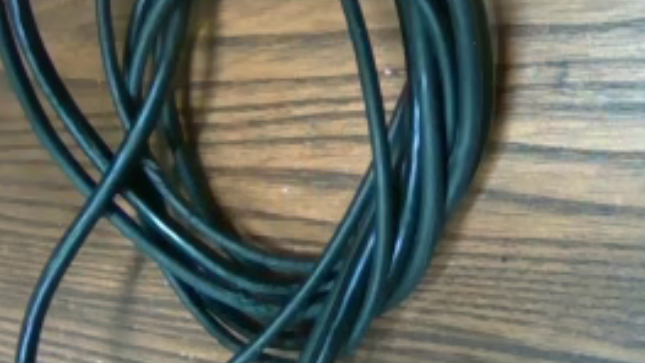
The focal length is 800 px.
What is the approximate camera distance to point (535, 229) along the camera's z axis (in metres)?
0.149

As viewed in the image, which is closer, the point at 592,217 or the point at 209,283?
the point at 592,217

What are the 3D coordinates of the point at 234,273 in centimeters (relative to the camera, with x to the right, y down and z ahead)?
(-2.0, 2.1, 18.6)

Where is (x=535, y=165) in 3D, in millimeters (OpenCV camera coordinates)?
(40, -3, 147)

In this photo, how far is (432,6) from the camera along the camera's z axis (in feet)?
0.467

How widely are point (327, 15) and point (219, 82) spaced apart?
35 millimetres

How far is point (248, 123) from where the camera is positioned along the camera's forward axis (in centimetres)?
18.8

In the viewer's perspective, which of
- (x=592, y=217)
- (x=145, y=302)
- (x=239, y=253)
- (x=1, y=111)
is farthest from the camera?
(x=1, y=111)

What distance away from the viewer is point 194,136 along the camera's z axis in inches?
7.82

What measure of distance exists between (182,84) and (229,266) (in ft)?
0.154

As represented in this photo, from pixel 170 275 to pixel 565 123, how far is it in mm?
103

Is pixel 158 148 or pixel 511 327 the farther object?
pixel 158 148

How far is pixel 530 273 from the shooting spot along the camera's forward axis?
15.1 cm

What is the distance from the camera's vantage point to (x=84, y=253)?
0.231 m

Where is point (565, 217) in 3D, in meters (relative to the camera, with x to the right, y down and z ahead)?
(0.045, 0.007, 0.145)

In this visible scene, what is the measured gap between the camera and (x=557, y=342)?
14.9 centimetres

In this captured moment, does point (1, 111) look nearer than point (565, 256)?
No

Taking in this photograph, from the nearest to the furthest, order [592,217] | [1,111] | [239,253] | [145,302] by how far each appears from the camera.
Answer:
[592,217] < [239,253] < [145,302] < [1,111]

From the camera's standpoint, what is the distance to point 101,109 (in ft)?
0.717

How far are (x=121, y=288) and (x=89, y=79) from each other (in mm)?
58

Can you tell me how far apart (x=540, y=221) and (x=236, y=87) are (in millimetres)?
79

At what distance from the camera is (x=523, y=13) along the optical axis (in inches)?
5.70

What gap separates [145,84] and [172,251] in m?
0.041
